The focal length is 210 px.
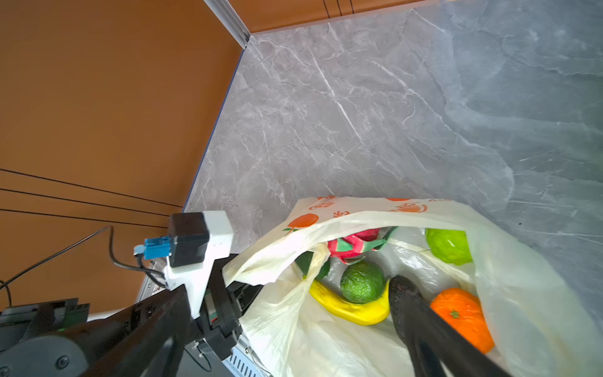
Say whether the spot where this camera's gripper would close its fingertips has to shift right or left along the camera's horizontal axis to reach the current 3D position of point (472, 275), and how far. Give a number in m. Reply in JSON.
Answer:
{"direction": "right", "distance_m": 0.267}

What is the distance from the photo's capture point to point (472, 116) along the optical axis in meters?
0.37

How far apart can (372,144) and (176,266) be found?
1.310ft

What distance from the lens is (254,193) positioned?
55.7 centimetres

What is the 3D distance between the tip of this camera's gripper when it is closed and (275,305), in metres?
0.19

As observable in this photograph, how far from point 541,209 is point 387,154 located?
226 millimetres

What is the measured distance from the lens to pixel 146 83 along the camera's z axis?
22.77 inches

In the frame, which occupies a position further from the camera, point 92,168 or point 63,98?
point 92,168

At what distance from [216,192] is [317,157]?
1.057 ft

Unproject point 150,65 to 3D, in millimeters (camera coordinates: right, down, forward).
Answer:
(-394, -297, 577)

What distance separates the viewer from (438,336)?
0.229 ft

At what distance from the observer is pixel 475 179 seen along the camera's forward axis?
34.6 centimetres

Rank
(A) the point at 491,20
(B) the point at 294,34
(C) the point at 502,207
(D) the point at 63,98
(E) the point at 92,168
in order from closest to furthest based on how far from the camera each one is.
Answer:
1. (C) the point at 502,207
2. (A) the point at 491,20
3. (D) the point at 63,98
4. (E) the point at 92,168
5. (B) the point at 294,34

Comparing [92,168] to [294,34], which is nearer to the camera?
[92,168]

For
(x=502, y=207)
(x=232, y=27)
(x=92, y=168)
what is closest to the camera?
(x=502, y=207)

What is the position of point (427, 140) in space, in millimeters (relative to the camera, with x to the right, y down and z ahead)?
(249, -73, 395)

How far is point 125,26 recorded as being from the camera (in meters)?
0.52

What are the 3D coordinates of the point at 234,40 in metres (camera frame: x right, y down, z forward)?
(-0.223, -0.484, 0.776)

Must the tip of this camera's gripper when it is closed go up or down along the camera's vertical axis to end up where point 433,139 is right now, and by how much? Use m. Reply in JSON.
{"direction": "up", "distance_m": 0.124}

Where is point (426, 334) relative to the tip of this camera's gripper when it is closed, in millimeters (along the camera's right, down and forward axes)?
(48, 1, -19)

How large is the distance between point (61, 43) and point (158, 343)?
0.66m

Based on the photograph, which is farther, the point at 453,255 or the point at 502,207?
the point at 502,207

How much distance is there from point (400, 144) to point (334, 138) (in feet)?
0.46

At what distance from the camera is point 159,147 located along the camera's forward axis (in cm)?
63.5

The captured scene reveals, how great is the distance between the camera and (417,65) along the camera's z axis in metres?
0.44

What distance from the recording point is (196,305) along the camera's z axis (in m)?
0.19

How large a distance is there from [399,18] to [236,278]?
607mm
